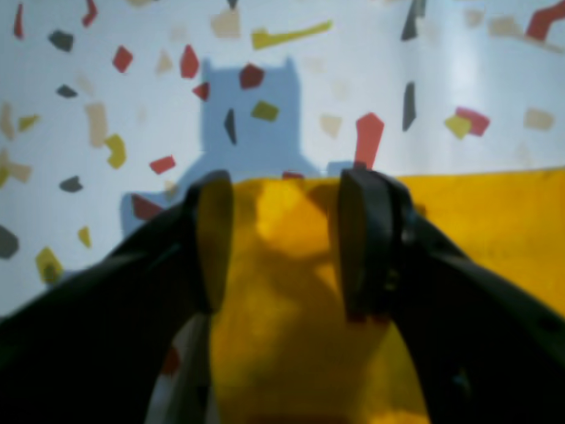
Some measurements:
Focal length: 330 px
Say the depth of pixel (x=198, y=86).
126 millimetres or so.
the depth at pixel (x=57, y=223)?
Maybe 138 millimetres.
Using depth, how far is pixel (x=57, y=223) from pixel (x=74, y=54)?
~67 millimetres
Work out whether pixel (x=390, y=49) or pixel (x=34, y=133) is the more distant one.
Pixel (x=34, y=133) is deeper.
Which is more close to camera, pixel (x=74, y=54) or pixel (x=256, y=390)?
Pixel (x=256, y=390).
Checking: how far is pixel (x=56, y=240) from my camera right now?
Around 138 millimetres.
